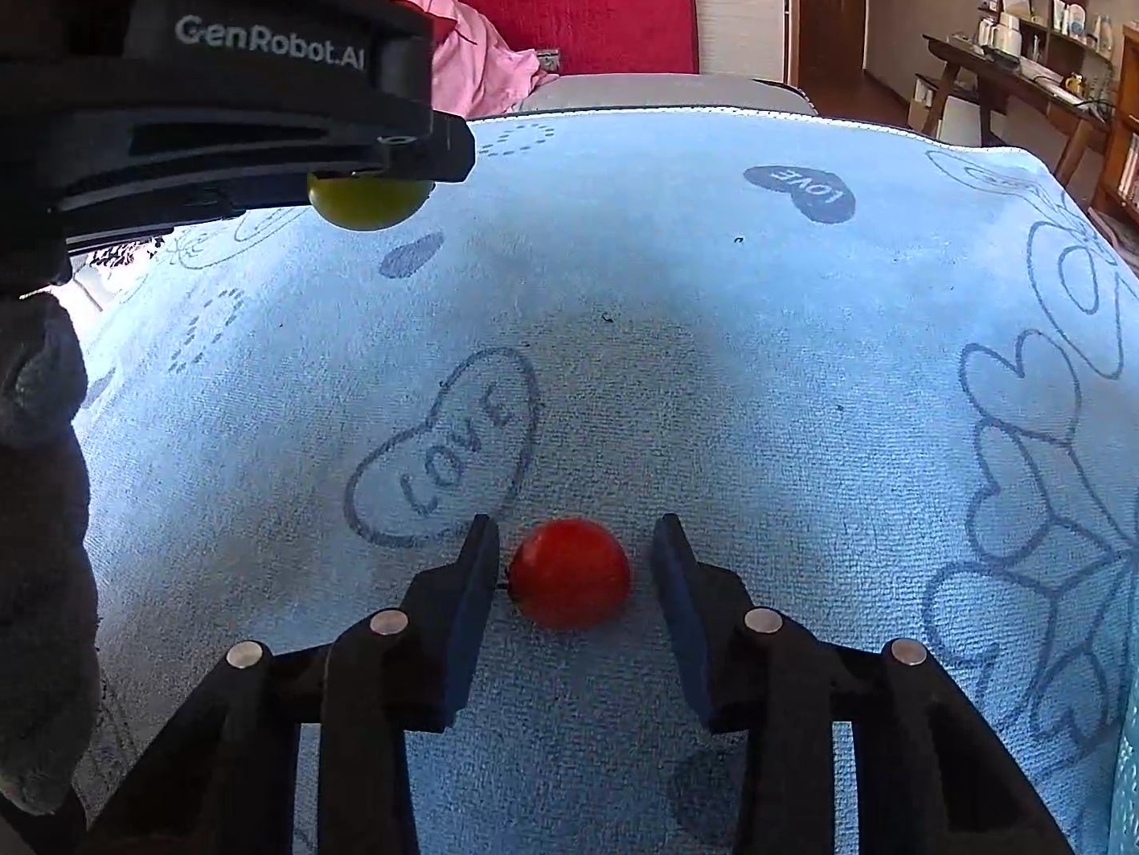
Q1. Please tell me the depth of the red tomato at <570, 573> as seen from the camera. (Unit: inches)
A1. 4.2

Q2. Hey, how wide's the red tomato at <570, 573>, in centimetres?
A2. 2.8

